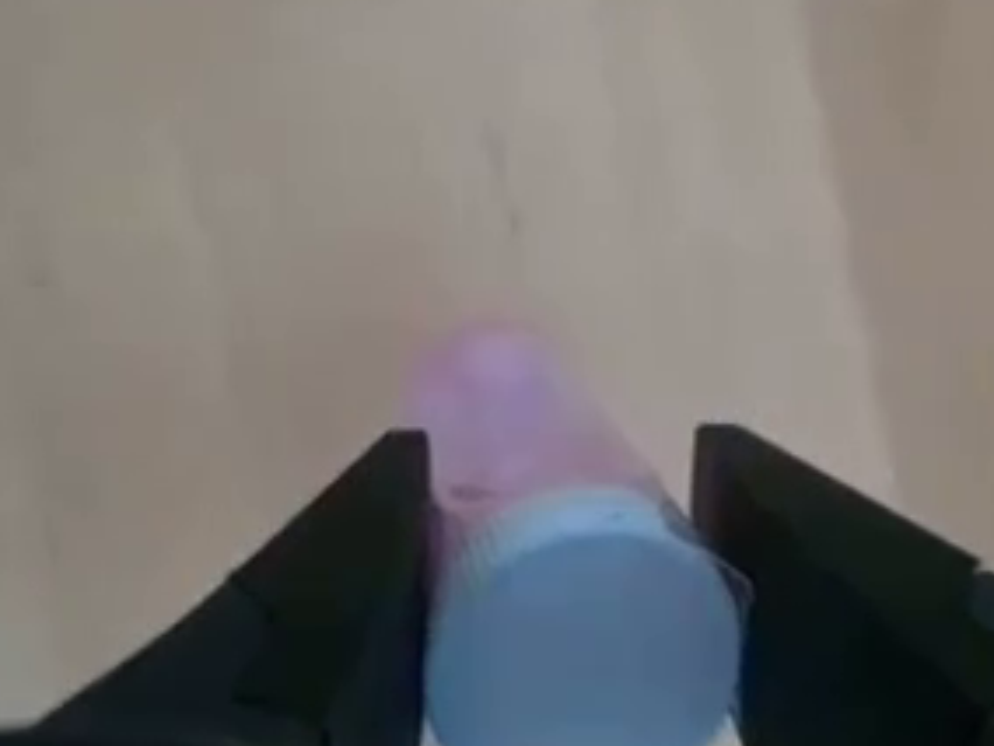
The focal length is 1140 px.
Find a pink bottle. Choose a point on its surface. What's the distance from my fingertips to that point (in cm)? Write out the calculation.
Where the fingertips would meet: at (564, 489), depth ≈ 10.9 cm
Pink bottle: at (582, 663), depth ≈ 8.9 cm
Forward = object depth - fingertip depth = 8.9 - 10.9 = -2.0 cm
Right of the fingertips ≈ 0.0 cm
Down from the fingertips ≈ 1.0 cm
Distance = √(forward² + right² + down²) = √((-2.0)² + 0.0² + 1.0²) = 2.2 cm
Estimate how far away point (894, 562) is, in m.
0.078
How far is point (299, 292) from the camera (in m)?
0.248
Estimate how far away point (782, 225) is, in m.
0.257
